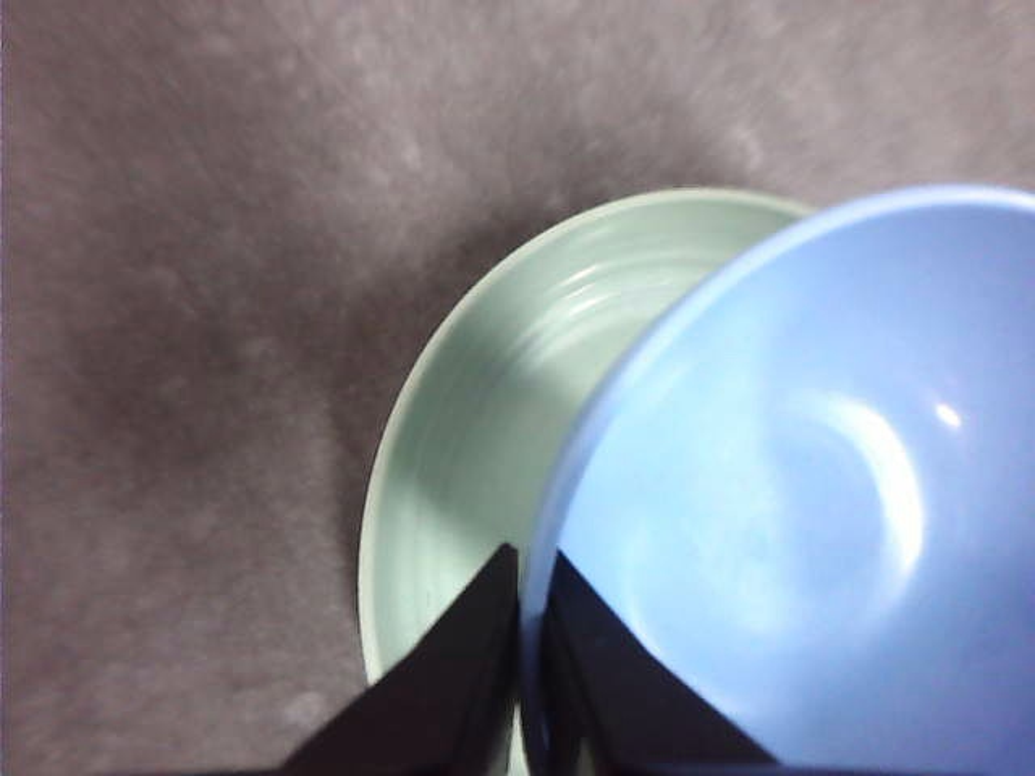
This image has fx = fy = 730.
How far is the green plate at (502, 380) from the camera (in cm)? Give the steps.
Real size ≈ 12.9 cm
Edge pixels: (359, 583), (689, 189)
Size in the image = √((689 − 359)² + (583 − 189)²) = 514 px
Depth = focal length × real size ÷ size in the image = 730 × 12.9 ÷ 514 = 18.3 cm
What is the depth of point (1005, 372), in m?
0.151
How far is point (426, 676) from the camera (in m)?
0.082
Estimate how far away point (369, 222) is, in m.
0.199
